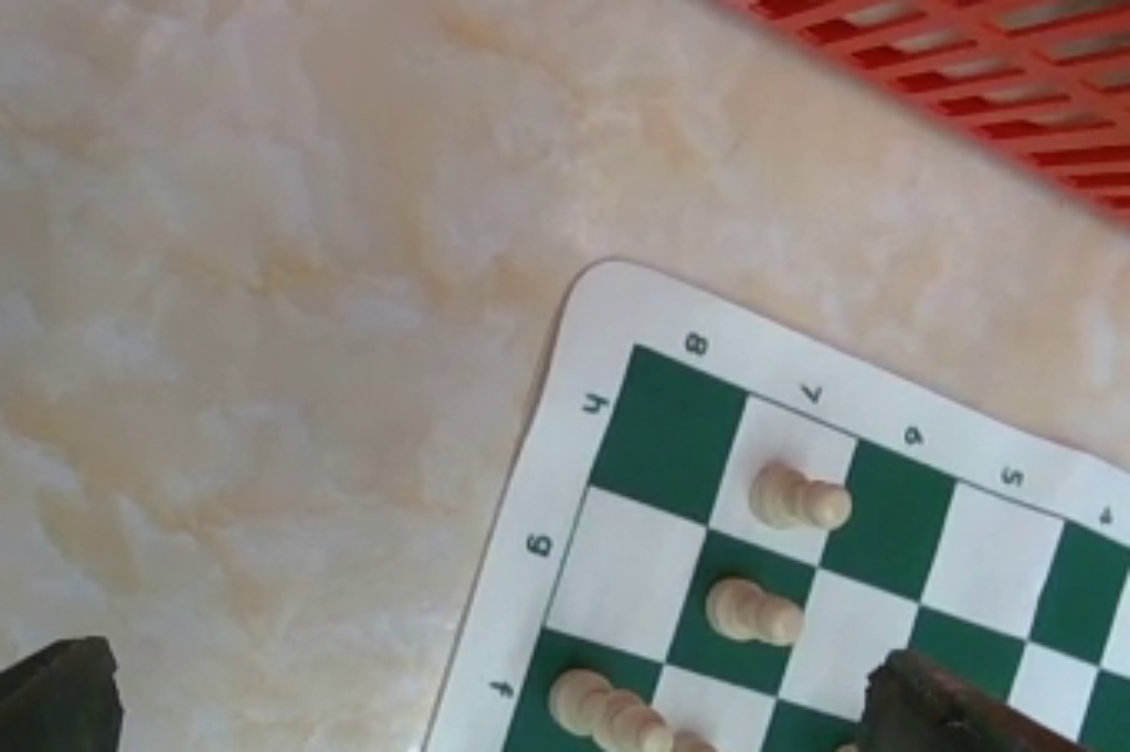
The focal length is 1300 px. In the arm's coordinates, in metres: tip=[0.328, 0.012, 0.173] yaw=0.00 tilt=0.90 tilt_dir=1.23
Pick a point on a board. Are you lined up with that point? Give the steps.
Board: at (1045, 574)
Going straight down, the gripper lands at: (220, 576)
Offset right in the image ≈ 0.242 m
Offset up in the image ≈ -0.008 m
Image right, in the arm's axes = (cos(yaw), sin(yaw)) = (cos(0.00), sin(0.00)) = (1.000, 0.000)
Image up, in the arm's axes = (-sin(yaw), cos(yaw)) = (0.000, 1.000)
Move = offset right × image right + offset up × image up = 0.242 × (1.000, 0.000) + (-0.008) × (0.000, 1.000) = (0.242, -0.008) m
Target = tip + move = (0.328, 0.012) + (0.242, -0.008) = (0.570, 0.004) m
Length of the move = √(0.242² + (-0.008)²) = 0.242 m
Lined up (within 0.02 m)? 0.242 ≥ 0.02, so no
